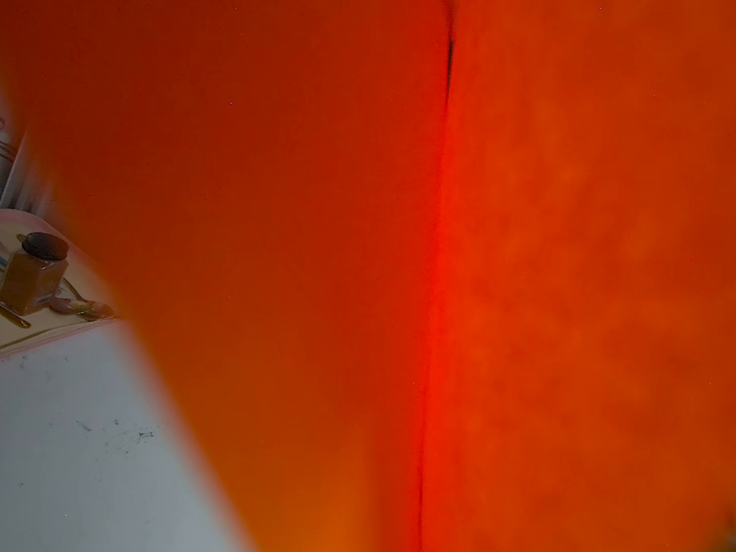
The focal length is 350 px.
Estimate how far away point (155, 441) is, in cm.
48.7
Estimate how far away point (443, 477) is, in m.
0.06
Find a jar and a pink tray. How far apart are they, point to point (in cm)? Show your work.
Jar: at (32, 274), depth ≈ 47.0 cm
Pink tray: at (22, 346), depth ≈ 46.4 cm
Offset in the image plane ≈ 9.1 cm
Depth offset = 47.0 - 46.4 = 0.6 cm
Distance = √(offset in the image plane² + depth offset²) = √(9.1² + 0.6²) = 9.1 cm
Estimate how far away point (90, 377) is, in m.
0.49
